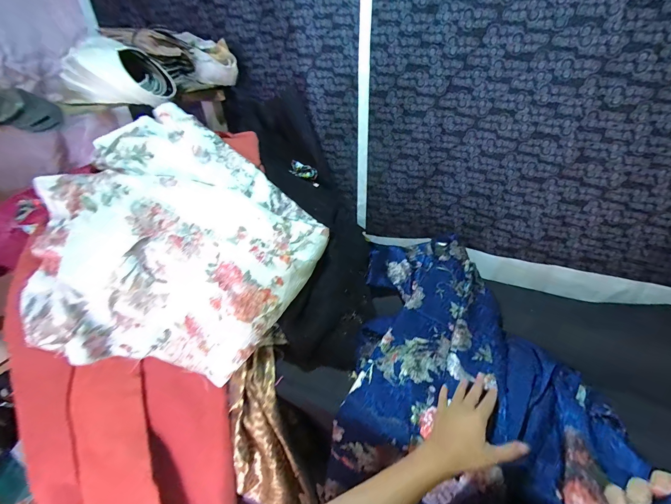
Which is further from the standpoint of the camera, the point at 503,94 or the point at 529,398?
the point at 503,94

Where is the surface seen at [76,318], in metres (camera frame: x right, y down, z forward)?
(-0.404, 0.104, 0.453)

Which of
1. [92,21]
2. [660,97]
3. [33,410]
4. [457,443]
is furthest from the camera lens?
[92,21]

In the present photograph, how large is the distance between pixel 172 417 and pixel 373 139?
842mm

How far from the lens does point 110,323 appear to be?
0.485 metres

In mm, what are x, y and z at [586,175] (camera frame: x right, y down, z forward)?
(604, -184, 699)

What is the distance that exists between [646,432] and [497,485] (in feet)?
1.560

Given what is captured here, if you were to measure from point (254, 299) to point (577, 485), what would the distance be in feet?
1.764

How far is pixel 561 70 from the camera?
620 millimetres

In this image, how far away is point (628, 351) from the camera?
670 mm

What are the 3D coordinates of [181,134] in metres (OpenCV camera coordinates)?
(-0.309, -0.236, 0.583)

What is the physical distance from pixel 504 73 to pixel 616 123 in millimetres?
259

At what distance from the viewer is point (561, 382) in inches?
18.97

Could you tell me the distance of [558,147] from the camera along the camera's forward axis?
0.691 meters

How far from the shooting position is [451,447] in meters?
0.389

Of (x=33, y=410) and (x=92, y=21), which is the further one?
(x=92, y=21)

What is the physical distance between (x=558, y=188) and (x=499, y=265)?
0.304m

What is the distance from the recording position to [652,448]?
592 millimetres

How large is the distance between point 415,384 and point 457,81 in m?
0.699

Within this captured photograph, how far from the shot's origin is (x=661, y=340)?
0.636m

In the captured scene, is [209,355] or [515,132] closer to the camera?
[209,355]

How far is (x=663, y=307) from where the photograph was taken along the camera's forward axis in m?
0.661

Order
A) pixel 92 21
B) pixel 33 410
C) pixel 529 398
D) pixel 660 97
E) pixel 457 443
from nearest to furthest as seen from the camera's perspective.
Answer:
pixel 457 443 < pixel 529 398 < pixel 660 97 < pixel 33 410 < pixel 92 21
